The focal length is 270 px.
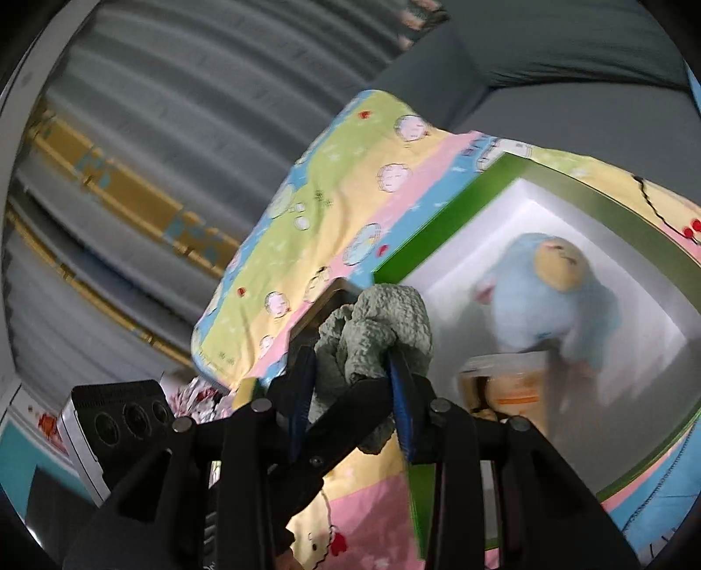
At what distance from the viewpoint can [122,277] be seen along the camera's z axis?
101.7cm

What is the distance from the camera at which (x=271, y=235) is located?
0.667 metres

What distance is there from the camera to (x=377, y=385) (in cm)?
9.7

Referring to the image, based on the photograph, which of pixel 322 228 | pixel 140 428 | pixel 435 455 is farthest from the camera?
pixel 322 228

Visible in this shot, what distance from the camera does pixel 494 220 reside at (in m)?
0.260

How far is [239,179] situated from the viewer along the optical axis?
961 millimetres

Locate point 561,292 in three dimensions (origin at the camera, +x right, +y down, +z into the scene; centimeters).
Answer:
(10.7, 0.3, 10.6)

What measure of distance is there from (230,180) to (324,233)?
0.612 m

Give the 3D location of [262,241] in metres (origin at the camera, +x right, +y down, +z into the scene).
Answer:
(-0.236, -0.120, 0.676)

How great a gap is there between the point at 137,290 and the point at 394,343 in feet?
4.900

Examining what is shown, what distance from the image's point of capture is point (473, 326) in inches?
9.31

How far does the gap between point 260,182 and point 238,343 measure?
0.637m

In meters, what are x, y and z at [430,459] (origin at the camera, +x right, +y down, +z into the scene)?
(0.023, 0.050, 0.065)

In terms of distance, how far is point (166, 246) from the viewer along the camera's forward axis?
39.73 inches

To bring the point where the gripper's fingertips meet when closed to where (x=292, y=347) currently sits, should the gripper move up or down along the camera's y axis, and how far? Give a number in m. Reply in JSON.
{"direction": "down", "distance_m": 0.038}

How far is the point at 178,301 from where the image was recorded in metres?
1.089

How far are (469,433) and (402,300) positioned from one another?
0.074 meters

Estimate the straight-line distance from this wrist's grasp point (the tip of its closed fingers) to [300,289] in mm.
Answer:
565

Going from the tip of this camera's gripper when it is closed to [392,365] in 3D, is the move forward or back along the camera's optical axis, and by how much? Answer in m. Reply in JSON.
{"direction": "back", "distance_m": 0.027}

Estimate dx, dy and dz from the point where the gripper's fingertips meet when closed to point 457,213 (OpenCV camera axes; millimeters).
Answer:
(110, -113, 130)

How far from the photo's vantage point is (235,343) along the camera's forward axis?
2.463 feet

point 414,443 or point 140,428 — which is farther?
point 140,428

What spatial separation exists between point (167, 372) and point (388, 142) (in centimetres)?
151.0

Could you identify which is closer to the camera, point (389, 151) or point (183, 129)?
point (389, 151)

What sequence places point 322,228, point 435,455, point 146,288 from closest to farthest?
point 435,455
point 322,228
point 146,288

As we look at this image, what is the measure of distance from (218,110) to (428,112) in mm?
821
